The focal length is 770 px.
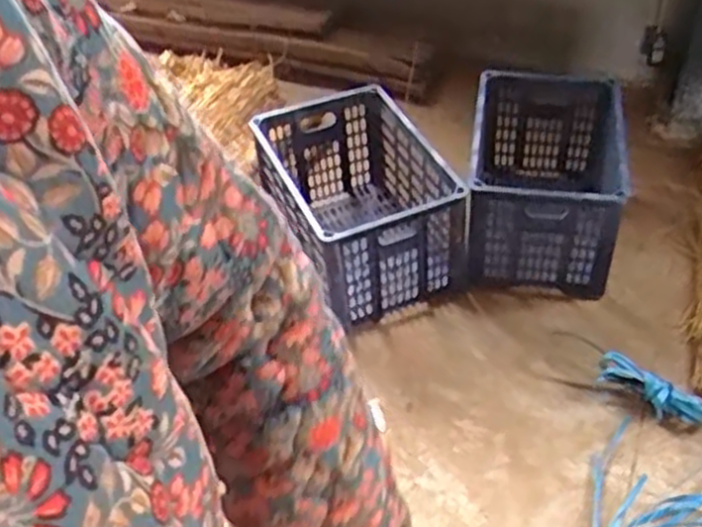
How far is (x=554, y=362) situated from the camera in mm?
1697

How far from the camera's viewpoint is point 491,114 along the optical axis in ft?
6.544

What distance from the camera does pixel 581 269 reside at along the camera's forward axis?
1794 mm

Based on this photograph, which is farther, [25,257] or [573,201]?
[573,201]

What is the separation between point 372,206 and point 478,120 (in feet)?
1.402

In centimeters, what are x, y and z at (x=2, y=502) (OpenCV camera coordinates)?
(-6.9, 4.8, 15.7)

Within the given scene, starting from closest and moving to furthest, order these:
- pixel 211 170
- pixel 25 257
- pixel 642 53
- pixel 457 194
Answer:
pixel 25 257 < pixel 211 170 < pixel 457 194 < pixel 642 53

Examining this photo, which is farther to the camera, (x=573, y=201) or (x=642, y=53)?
(x=642, y=53)

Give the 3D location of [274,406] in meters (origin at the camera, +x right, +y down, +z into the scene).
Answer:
(-0.039, 0.075, 0.401)

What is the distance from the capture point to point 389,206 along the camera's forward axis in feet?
6.898

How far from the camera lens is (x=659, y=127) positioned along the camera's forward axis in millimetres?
2284

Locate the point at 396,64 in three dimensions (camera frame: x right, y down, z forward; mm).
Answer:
(144, -586, 2381)

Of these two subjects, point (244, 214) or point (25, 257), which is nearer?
point (25, 257)

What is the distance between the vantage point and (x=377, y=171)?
2.095 meters

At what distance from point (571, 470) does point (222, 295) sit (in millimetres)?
1306

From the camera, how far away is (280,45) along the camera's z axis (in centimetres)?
262.0

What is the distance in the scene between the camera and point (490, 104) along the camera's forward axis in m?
1.990

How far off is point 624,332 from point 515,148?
618mm

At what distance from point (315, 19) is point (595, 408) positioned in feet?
5.020

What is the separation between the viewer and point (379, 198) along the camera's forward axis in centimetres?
211.4

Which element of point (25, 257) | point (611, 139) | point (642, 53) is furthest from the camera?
point (642, 53)

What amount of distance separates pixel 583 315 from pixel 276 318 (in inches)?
60.35

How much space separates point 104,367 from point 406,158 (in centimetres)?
175.8
